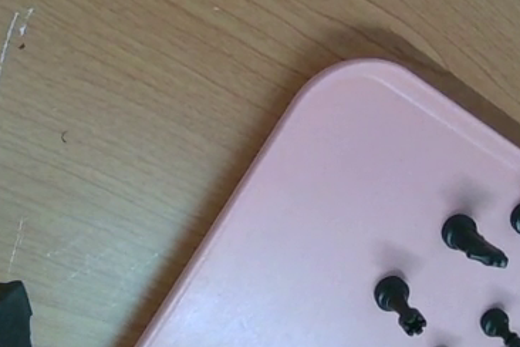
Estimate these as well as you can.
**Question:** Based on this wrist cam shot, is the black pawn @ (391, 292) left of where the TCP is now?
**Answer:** no

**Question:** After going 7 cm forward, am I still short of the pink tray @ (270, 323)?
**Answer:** yes

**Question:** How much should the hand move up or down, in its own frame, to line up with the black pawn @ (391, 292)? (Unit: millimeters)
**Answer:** down by 117 mm

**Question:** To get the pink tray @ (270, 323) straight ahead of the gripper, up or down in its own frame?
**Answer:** down

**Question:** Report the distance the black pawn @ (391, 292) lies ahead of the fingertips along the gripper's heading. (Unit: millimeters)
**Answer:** 135 mm

